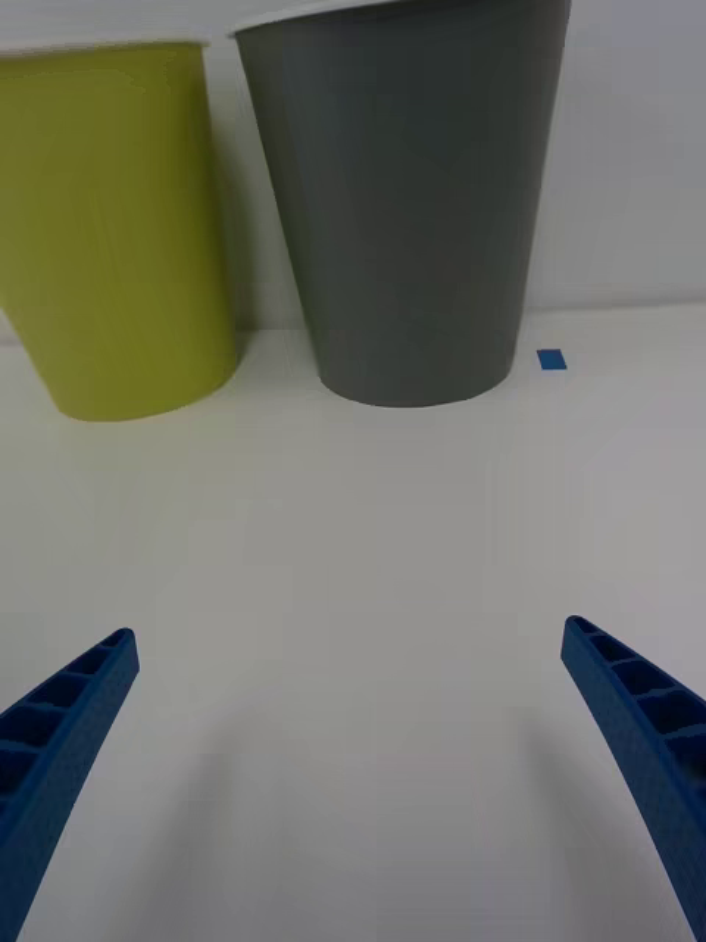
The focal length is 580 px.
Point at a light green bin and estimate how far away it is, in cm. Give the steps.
Pixel: (119, 220)
Edges: (93, 48), (127, 420)
Span in the image = sqrt((127 - 93)**2 + (420 - 48)**2) = 374 px
Physical span ~ 23.0 cm
Distance = focal length * physical span / span in the image = 580 * 23.0 / 374 = 35.7 cm
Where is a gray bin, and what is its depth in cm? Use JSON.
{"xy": [403, 205], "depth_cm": 32.4}
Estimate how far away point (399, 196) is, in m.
0.32
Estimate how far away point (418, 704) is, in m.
0.22
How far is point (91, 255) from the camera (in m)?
0.36
